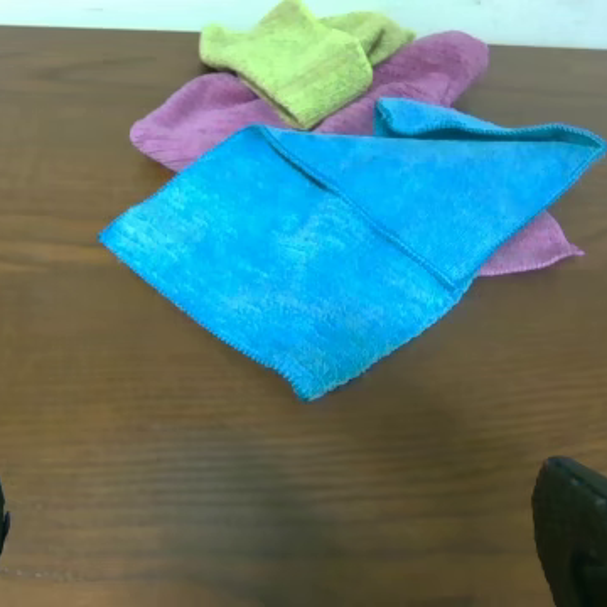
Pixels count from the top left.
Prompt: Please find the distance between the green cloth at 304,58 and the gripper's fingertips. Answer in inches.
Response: Approximately 15.1 in

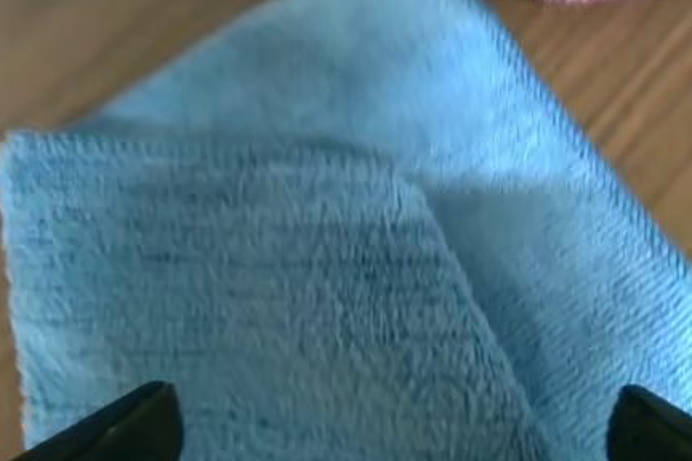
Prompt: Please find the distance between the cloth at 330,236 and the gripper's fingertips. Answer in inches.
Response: Approximately 1.7 in

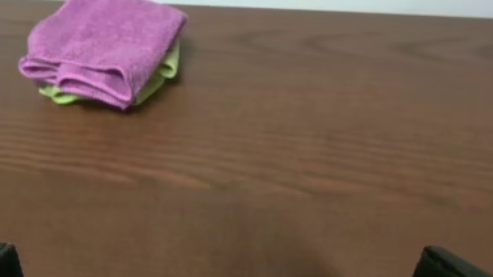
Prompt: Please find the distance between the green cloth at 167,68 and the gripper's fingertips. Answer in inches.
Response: Approximately 13.3 in

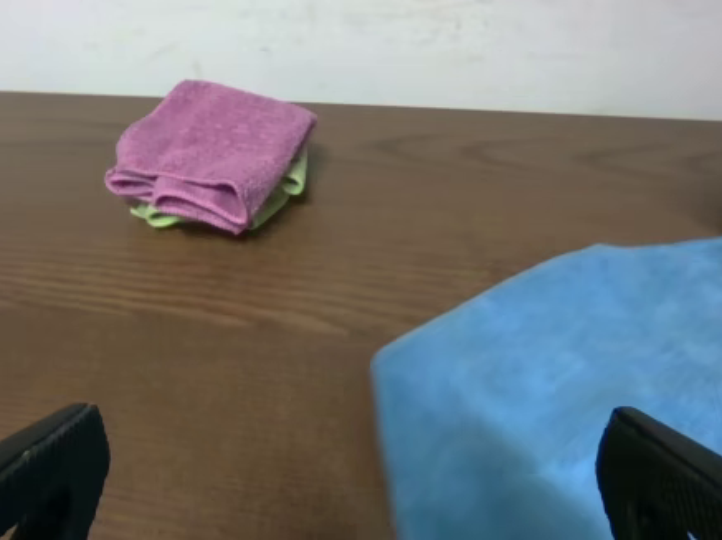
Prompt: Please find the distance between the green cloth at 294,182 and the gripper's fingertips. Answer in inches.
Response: Approximately 13.3 in

